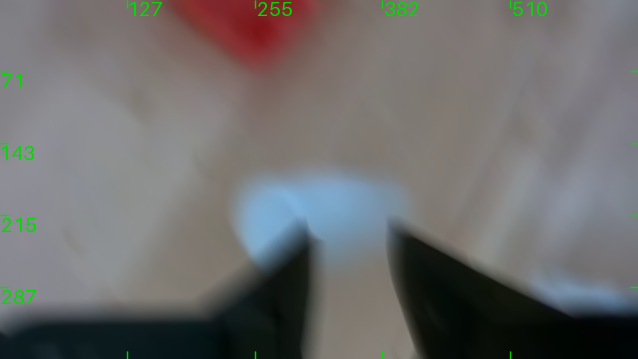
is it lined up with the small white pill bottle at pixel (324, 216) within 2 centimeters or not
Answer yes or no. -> No.
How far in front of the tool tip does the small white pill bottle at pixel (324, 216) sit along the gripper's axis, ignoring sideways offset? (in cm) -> Around 11.0 centimeters.
